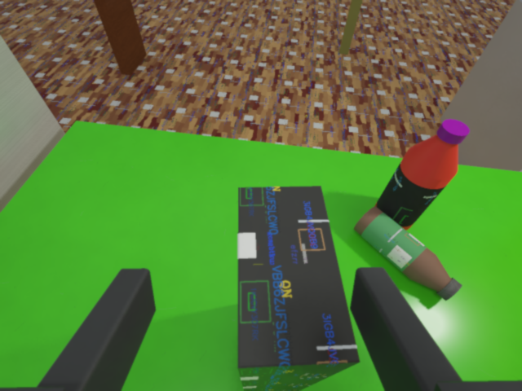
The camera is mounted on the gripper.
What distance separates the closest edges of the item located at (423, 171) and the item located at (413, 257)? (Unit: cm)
0.5 cm
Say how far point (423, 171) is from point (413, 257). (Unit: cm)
11.7 cm
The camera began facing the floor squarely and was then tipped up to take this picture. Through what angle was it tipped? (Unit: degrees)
37 deg
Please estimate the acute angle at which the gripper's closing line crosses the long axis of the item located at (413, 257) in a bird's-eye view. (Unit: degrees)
52 deg
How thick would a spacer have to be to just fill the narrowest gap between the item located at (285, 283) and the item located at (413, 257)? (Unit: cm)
15.1 cm
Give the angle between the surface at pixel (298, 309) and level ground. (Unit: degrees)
0 deg
